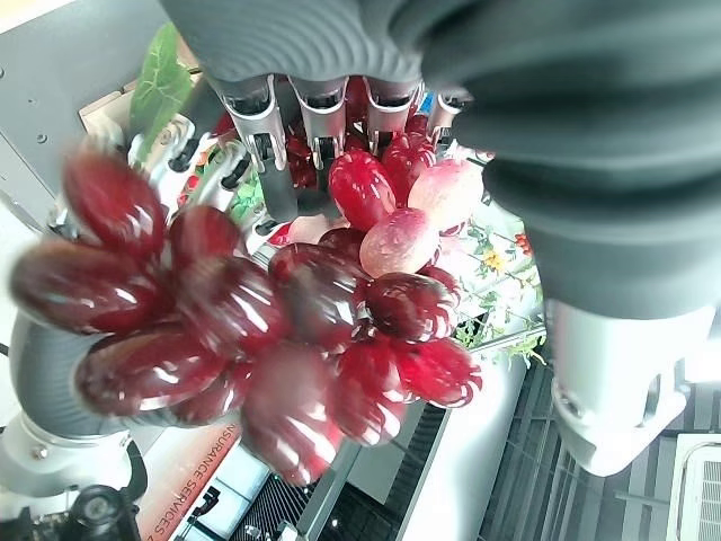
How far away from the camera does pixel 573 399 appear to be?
123 mm

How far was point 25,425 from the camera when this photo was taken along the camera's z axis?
21.2 centimetres

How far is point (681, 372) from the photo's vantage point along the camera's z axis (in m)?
0.129

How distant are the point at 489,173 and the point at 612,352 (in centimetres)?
6.4

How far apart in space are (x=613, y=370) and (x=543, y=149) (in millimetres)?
75

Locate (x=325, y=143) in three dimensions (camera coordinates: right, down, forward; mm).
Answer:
(-17, -58, 139)

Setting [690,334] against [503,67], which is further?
[690,334]

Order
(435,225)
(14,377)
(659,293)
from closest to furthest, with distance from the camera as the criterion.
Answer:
1. (659,293)
2. (435,225)
3. (14,377)

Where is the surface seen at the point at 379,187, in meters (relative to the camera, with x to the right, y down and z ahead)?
(0.004, -0.037, 0.127)

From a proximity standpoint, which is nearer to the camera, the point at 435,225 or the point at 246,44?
the point at 246,44

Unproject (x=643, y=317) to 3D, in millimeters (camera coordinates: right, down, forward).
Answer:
(73, 7, 93)

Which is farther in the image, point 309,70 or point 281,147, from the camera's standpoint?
point 281,147

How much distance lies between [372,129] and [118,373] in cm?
12.0

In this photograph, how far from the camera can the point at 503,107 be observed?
72mm

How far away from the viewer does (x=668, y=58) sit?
53 millimetres

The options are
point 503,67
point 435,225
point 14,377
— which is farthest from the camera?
point 14,377

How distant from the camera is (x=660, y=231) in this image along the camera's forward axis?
7.6 cm

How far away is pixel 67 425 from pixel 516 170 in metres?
0.269

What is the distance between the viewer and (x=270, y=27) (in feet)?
0.257

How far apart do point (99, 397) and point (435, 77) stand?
118 millimetres

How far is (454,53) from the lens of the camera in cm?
6.8

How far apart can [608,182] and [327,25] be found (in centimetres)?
6.9

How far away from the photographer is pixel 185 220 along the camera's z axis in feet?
0.371
